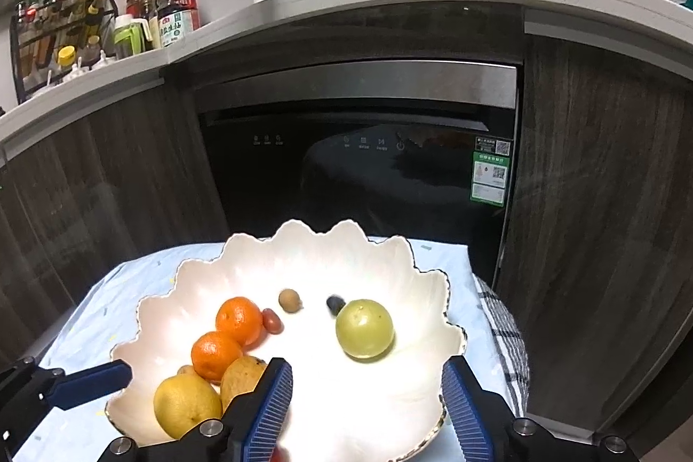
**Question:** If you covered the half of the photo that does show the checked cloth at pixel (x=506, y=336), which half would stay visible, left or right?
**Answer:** Left

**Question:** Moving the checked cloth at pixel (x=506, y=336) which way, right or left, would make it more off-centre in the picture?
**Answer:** Right

